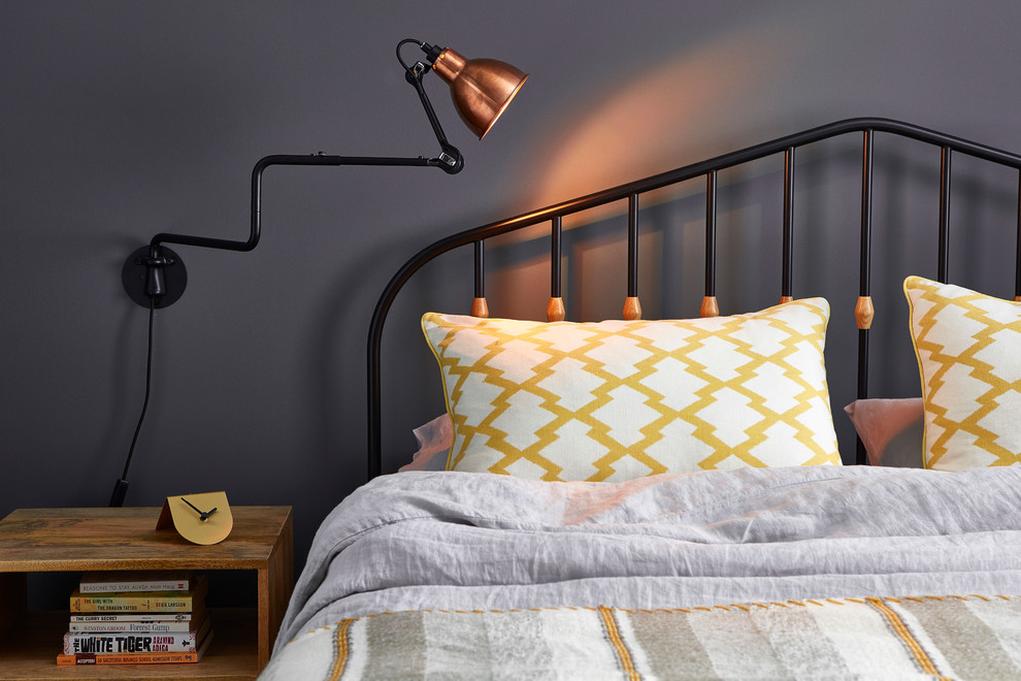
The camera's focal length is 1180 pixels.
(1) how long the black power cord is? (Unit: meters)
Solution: About 0.34 meters.
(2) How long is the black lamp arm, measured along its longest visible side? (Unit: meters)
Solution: I'd put the black lamp arm at 0.46 meters.
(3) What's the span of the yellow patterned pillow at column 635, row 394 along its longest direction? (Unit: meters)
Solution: It measures roughly 0.51 meters.
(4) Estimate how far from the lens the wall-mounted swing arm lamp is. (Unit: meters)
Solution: The camera is 1.72 meters from the wall-mounted swing arm lamp.
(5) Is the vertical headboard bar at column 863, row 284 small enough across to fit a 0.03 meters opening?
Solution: yes
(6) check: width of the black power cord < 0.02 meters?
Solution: yes
